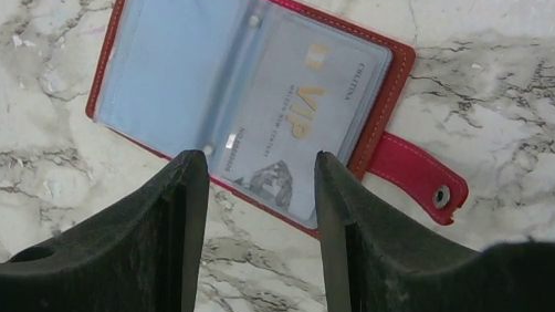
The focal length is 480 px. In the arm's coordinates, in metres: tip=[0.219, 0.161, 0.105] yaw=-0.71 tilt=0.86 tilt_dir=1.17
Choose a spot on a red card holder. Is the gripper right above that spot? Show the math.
Red card holder: pixel (385, 155)
Spot straight below the gripper: (323, 129)
Offset right in the image ≈ 0.027 m
Offset up in the image ≈ -0.013 m
Image right, in the arm's axes = (cos(yaw), sin(yaw)) = (cos(-0.71), sin(-0.71)) = (0.758, -0.652)
Image up, in the arm's axes = (-sin(yaw), cos(yaw)) = (0.652, 0.758)
Move = offset right · image right + offset up · image up = 0.027 · (0.758, -0.652) + (-0.013) · (0.652, 0.758) = (0.012, -0.027) m
Goal = tip + move = (0.219, 0.161) + (0.012, -0.027) = (0.231, 0.134) m
Distance to move = √(0.012² + (-0.027)²) = 0.030 m
Lined up (within 0.02 m)? 0.030 ≥ 0.02, so no
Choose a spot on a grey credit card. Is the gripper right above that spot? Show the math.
Grey credit card: pixel (320, 66)
Spot straight below the gripper: (323, 129)
Offset right in the image ≈ -0.002 m
Offset up in the image ≈ 0.029 m
Image right, in the arm's axes = (cos(yaw), sin(yaw)) = (cos(-0.71), sin(-0.71)) = (0.758, -0.652)
Image up, in the arm's axes = (-sin(yaw), cos(yaw)) = (0.652, 0.758)
Move = offset right · image right + offset up · image up = -0.002 · (0.758, -0.652) + 0.029 · (0.652, 0.758) = (0.017, 0.023) m
Goal = tip + move = (0.219, 0.161) + (0.017, 0.023) = (0.236, 0.184) m
Distance to move = √(0.017² + 0.023²) = 0.029 m
Lined up (within 0.02 m)? 0.029 ≥ 0.02, so no
